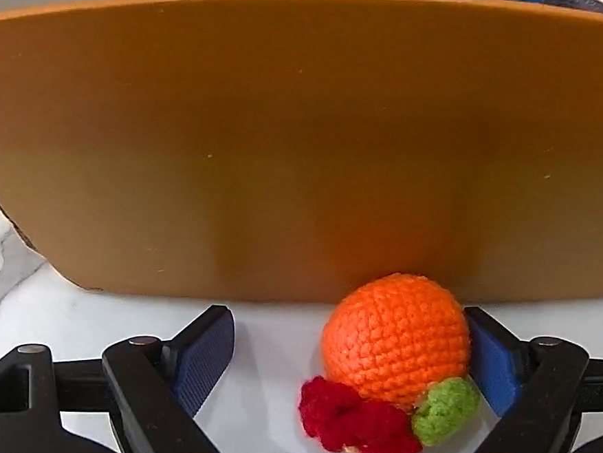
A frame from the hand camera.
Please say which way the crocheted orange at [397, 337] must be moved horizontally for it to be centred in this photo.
Left.

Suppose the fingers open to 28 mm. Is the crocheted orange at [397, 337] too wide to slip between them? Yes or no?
Yes.

